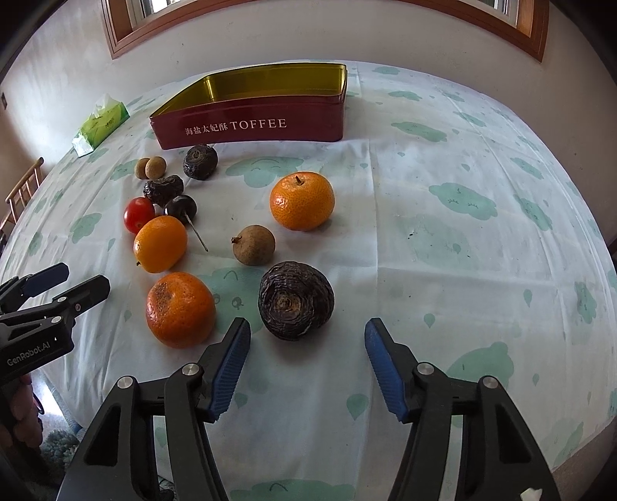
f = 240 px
Would you say the orange fruit at x=303, y=197 is narrower than 0.72 in? Yes or no?
no
To get to the orange fruit at x=303, y=197, what vertical direction in the photo does the dark wrinkled fruit at x=296, y=296 need to move in?
up
Is the width of the dark wrinkled fruit at x=296, y=296 shorter than 2.5 in? Yes or no?
yes
